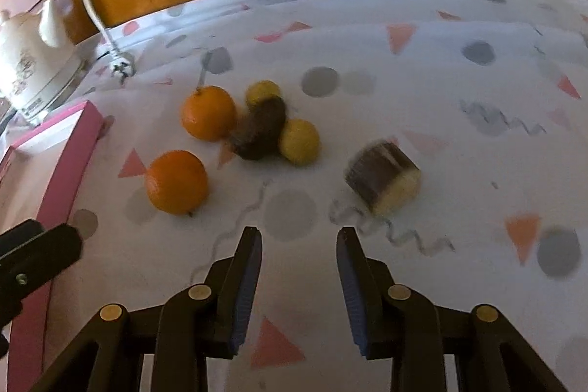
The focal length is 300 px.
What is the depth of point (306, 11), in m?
0.304
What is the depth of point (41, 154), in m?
0.266
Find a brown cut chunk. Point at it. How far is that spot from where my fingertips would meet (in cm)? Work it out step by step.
Where the fingertips would meet: pixel (300, 237), depth ≈ 12.9 cm
Brown cut chunk: pixel (382, 177), depth ≈ 13.8 cm
Ahead = object depth - fingertip depth = 13.8 - 12.9 = 0.9 cm
Right of the fingertips ≈ 3.9 cm
Down from the fingertips ≈ -2.6 cm
Distance = sqrt(ahead^2 + right^2 + down^2) = sqrt(0.9^2 + 3.9^2 + (-2.6)^2) = 4.8 cm
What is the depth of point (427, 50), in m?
0.219
